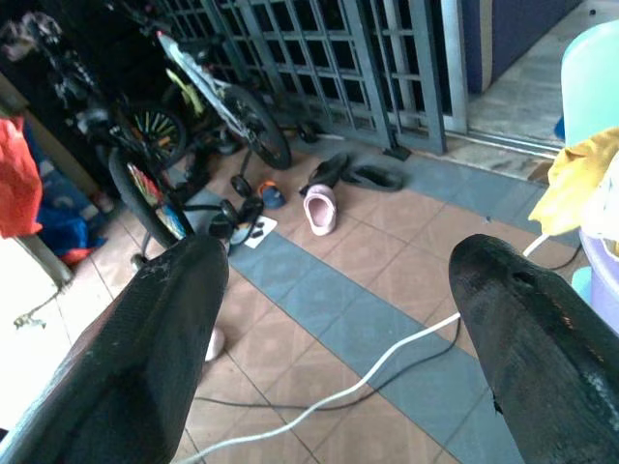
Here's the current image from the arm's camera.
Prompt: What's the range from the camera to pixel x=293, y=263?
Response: 117.0 cm.

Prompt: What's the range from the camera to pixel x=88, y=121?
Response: 121.8 cm.

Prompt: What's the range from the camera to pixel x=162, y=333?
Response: 6.4 cm.

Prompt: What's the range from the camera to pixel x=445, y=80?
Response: 120.6 cm.

